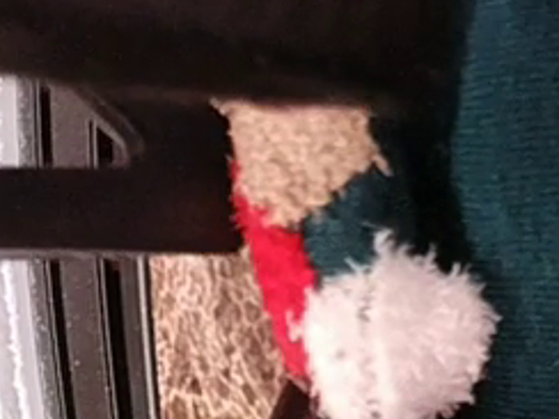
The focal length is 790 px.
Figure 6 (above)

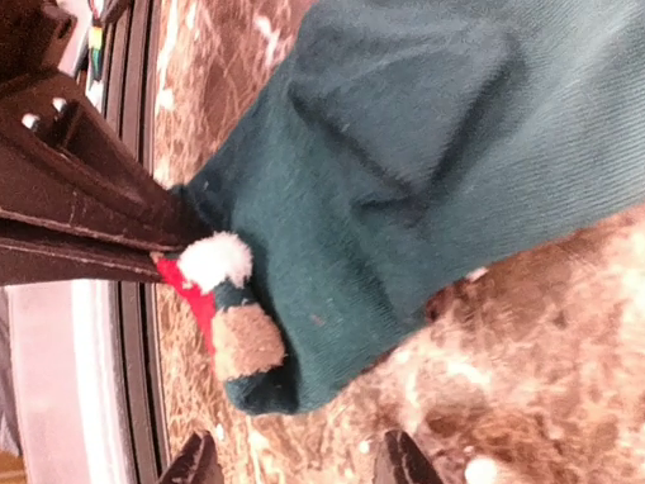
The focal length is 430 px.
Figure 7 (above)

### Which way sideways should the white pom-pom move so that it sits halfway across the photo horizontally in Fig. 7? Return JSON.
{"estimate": "right"}

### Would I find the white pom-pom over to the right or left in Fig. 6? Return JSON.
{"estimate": "right"}

